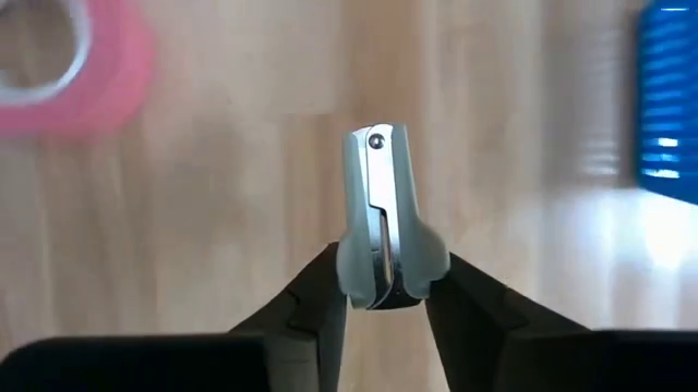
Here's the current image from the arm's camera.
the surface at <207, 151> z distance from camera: 143 mm
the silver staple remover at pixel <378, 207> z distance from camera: 96 mm
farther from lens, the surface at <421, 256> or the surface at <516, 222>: the surface at <516, 222>
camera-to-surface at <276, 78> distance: 146 mm
